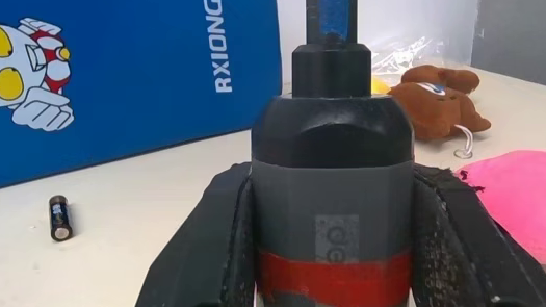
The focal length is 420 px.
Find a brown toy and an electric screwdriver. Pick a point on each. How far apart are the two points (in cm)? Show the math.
Brown toy: pixel (432, 94), depth ≈ 42.3 cm
Electric screwdriver: pixel (332, 164), depth ≈ 7.3 cm
Difference across the image ≈ 14.3 cm
Depth difference = 42.3 - 7.3 = 35.0 cm
Distance = sqrt(difference across the image^2 + depth difference^2) = sqrt(14.3^2 + 35.0^2) = 37.8 cm
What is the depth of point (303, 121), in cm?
7.5
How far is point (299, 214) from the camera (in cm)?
7.5
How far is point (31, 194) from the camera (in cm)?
36.2
